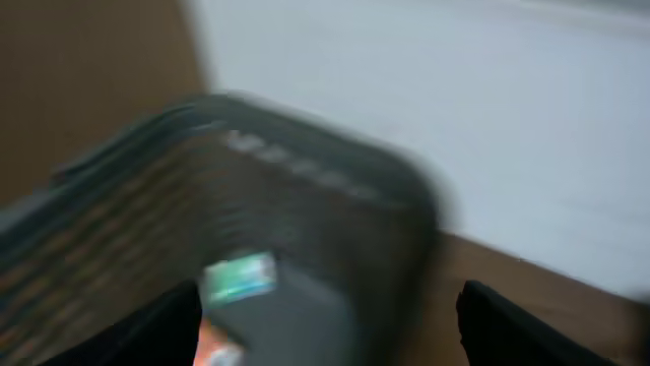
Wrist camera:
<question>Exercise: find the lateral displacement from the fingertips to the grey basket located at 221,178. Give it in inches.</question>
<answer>Left 4.9 inches</answer>
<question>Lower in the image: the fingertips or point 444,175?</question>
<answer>The fingertips</answer>
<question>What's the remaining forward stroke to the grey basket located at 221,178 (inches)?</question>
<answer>11.2 inches</answer>
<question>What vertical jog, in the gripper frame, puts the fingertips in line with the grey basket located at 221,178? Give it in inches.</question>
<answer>Down 3.7 inches</answer>
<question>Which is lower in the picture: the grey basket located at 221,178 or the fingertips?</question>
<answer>The fingertips</answer>
